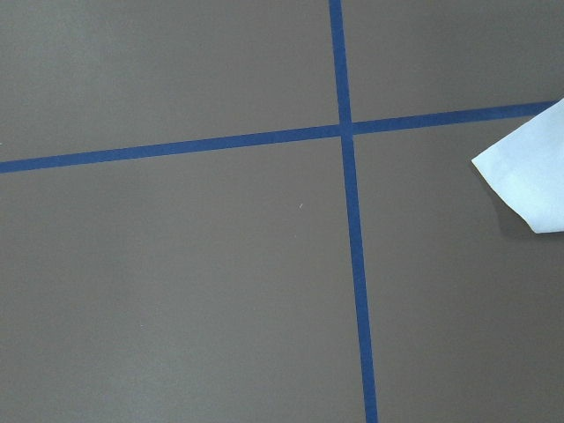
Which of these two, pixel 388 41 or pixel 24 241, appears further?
pixel 24 241

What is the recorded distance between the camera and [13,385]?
1.243 ft

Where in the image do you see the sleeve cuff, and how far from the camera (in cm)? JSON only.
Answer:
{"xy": [534, 181], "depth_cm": 32.4}

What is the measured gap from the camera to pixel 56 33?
0.364 m

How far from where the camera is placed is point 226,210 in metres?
0.353

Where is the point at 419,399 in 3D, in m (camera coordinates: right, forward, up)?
(0.114, 0.340, -0.155)

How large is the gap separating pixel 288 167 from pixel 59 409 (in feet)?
0.999

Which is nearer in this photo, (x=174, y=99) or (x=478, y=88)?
(x=478, y=88)

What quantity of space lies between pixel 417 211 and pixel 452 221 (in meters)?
0.029

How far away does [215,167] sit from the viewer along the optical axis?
353mm

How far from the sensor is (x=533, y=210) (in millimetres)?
323

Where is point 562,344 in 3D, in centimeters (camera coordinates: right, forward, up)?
(22.5, 32.7, -10.5)

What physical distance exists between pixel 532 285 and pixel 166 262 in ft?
0.998

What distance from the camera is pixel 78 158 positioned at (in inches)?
14.33

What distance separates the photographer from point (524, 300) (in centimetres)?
32.9

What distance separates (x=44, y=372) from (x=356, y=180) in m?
0.331

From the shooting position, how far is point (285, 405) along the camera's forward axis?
352 millimetres
